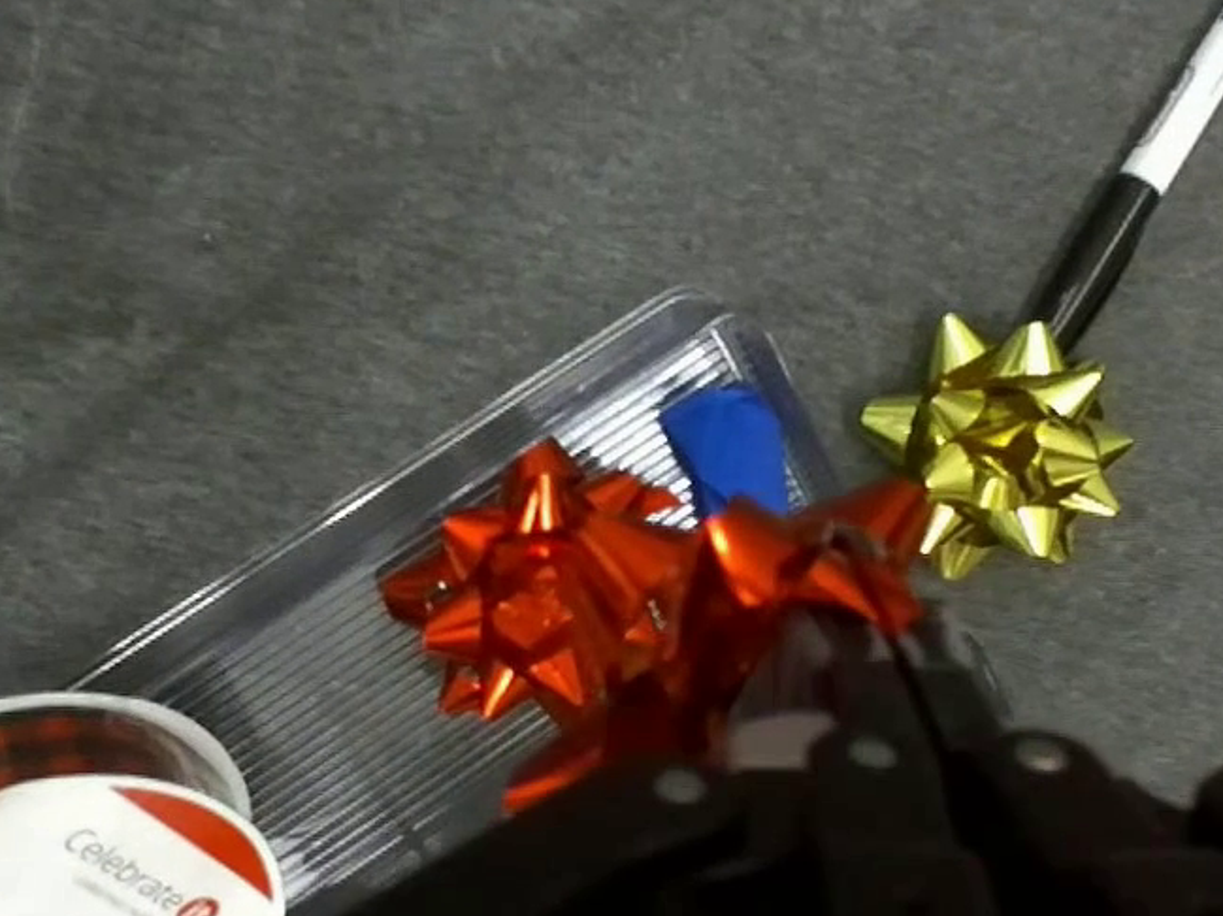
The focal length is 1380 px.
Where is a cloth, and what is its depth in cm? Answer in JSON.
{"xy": [374, 110], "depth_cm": 30.1}
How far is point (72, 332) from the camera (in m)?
0.29
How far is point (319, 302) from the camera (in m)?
0.31
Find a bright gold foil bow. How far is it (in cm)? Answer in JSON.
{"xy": [1001, 440], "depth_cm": 34.7}
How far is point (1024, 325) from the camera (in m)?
0.35
